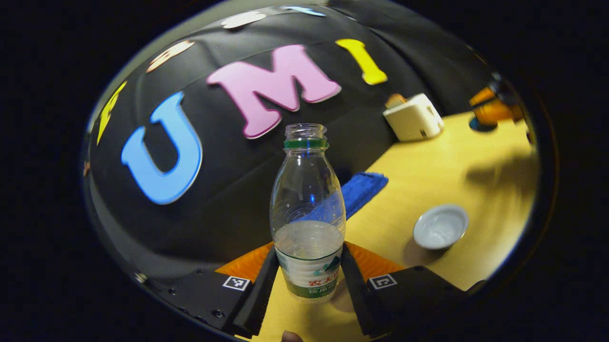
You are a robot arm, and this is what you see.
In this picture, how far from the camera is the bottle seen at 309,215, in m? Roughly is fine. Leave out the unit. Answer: 0.10
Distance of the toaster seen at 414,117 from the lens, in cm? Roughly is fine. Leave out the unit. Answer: 41
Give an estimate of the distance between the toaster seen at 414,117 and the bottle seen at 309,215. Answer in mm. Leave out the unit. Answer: 553
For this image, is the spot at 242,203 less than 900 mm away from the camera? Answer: yep
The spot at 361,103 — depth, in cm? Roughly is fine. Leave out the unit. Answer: 49
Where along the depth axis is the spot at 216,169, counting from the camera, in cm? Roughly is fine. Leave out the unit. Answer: 38
